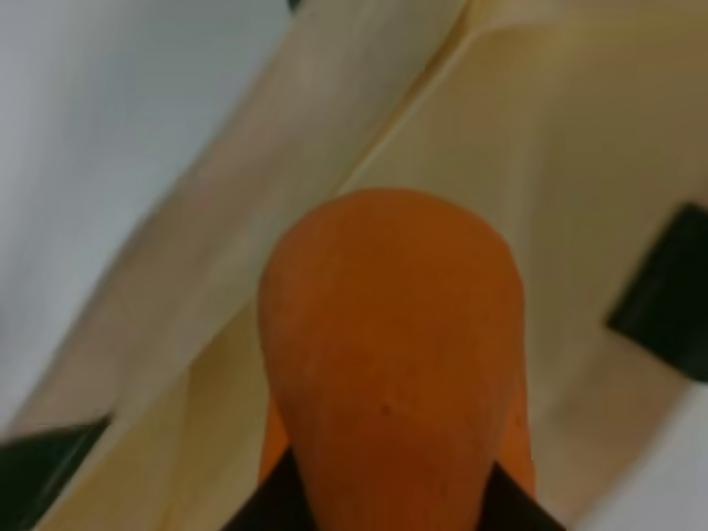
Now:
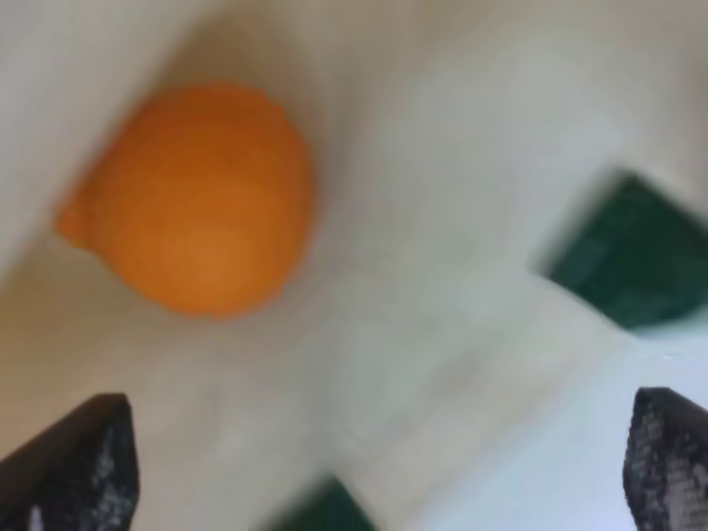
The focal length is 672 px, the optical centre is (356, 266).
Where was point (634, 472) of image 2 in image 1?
on the gripper
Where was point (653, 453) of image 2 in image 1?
on the gripper
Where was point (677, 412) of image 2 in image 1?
on the gripper
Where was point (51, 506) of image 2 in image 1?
on the gripper
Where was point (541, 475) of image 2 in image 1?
out of view
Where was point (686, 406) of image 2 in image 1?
on the gripper
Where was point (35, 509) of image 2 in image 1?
on the gripper
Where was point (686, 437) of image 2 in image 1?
on the gripper
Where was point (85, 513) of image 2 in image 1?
on the gripper
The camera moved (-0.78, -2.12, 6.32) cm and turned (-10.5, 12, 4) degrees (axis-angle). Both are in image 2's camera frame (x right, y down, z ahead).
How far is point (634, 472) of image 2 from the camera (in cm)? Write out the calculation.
Same point in image 1: it moves with the camera, so can't triangulate
Estimated depth: about 11.6 cm
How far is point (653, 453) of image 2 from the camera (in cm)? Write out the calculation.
Same point in image 1: it moves with the camera, so can't triangulate
Estimated depth: about 10.8 cm
